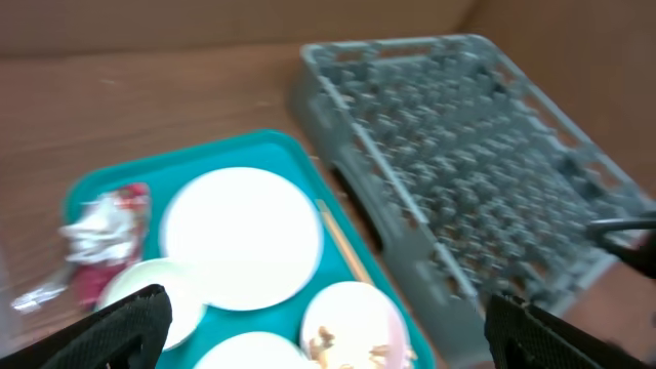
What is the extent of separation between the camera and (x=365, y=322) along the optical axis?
0.393m

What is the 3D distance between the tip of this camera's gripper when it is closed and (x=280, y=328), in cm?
31.3

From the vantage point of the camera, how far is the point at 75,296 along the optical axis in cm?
33.2

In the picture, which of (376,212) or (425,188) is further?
(425,188)

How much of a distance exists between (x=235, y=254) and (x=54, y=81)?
1.162 ft

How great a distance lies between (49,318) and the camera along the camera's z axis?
1.037 feet

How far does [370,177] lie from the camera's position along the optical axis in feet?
1.489

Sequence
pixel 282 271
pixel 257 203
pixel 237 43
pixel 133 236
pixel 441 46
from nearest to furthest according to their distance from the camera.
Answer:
1. pixel 133 236
2. pixel 282 271
3. pixel 257 203
4. pixel 237 43
5. pixel 441 46

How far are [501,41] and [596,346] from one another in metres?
0.978

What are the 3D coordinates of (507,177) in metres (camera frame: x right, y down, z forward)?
(0.337, -0.015, 0.625)

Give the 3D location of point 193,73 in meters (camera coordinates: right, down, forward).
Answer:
(-0.225, -0.186, 0.548)

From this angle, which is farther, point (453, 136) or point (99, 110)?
point (453, 136)

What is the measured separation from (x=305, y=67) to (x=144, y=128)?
249 mm

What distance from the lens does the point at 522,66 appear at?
83.5 cm

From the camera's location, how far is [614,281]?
609mm

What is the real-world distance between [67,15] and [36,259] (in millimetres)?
331

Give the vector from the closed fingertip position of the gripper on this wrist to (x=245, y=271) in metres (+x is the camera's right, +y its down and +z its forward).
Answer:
(-0.098, 0.068, 0.300)

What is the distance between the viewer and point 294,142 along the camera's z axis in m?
0.512

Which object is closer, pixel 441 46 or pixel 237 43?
pixel 237 43

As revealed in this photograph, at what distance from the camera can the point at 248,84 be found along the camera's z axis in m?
0.575

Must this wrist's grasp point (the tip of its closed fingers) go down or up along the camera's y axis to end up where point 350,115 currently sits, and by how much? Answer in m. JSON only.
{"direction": "up", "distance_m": 0.131}

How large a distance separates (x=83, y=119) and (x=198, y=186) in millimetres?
185

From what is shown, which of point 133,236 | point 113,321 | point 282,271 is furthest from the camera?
point 282,271

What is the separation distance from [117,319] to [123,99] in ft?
1.633

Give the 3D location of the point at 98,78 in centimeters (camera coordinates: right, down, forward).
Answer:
(-33.7, -15.7, 48.3)

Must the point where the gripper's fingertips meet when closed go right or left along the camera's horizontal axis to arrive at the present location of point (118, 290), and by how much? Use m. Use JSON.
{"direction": "left", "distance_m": 0.205}

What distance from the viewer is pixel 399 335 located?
37.7 cm
